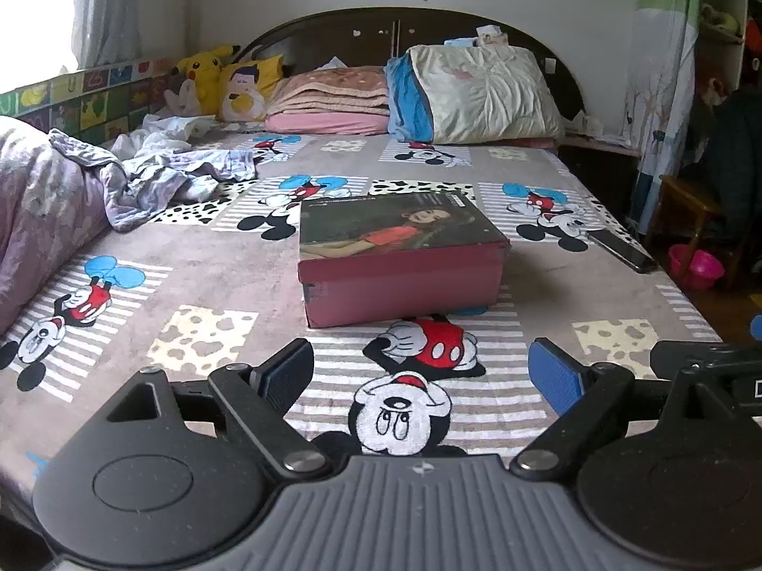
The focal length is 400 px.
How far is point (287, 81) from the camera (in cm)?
166.8
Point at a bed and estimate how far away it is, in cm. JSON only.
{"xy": [531, 278], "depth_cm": 64.3}
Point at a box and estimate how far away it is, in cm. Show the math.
Pixel: (399, 255)
Edge pixels: (297, 265), (508, 243)
Span in the image = √((508 - 297)² + (265 - 243)²) = 212 px
Real span ≈ 27.4 cm
Distance = focal length · real span / span in the image = 400 · 27.4 / 212 = 51.7 cm
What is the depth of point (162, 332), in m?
0.465
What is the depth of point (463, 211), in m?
0.605
